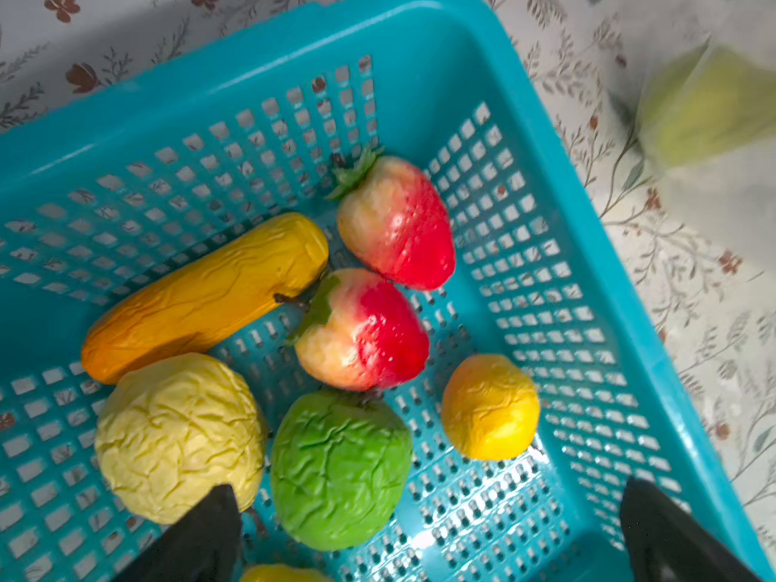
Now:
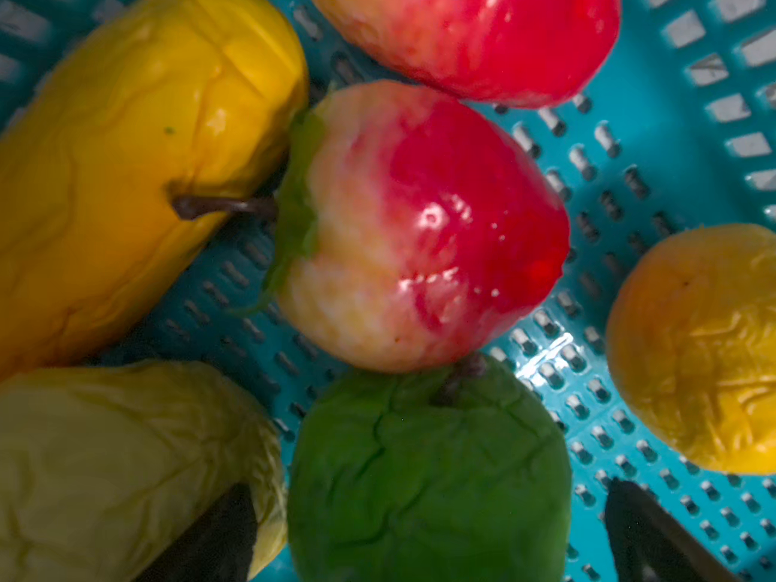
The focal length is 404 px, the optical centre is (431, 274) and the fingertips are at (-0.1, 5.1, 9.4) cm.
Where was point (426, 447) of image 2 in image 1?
[350, 415]
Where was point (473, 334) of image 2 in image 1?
[378, 375]
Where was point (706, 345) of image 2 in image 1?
[471, 395]
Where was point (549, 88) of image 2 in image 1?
[426, 284]
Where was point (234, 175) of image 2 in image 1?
[294, 290]
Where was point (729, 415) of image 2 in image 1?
[475, 423]
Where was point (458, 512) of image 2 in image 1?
[359, 437]
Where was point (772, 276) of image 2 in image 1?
[497, 371]
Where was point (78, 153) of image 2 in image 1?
[243, 270]
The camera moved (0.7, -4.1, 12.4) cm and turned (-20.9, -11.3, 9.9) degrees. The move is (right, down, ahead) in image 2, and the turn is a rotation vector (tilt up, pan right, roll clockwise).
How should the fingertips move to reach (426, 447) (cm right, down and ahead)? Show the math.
Match in image 1: (350, 415)
Lens distortion: small
With the camera's turn undone = (350, 415) rotated by (20.9, 11.3, -9.9) degrees = (445, 266)
Parallax in y = 266 - 447 = -181 px
Pixels from centre = 266 - 274 = -8 px
Depth = (focal length * move down - pixels from centre * move ahead) / parallax = (404 * (-4.1) - (-8) * 12.4) / (-181) = (-1656.4 - (-99.2)) / (-181) = -1557.2 / (-181) = 8.6 cm
Right of the camera ~ -0.1 cm
Down from the camera ~ 3.4 cm
Offset = (right, down, depth) - fingertips = (-0.1, 3.4, 8.6) - (-0.1, 5.1, 9.4) = (0.0, -1.7, -0.8) cm
Between the fingers? no
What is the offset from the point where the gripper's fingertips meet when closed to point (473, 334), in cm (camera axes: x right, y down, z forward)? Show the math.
Match in image 1: (378, 375)
Lens distortion: small, but non-square pixels can throw off triangulation
Depth ~ 8.9 cm
Right of the camera = (x - centre x) * depth / focal length = (473 - 431) * 8.9 / 404 = 0.9 cm
Down from the camera = (y - centre y) * depth / focal length = (334 - 274) * 8.9 / 404 = 1.3 cm
Offset = (right, down, depth) - fingertips = (0.9, 1.3, 8.9) - (-0.1, 5.1, 9.4) = (1.0, -3.8, -0.5) cm
Between the fingers? no
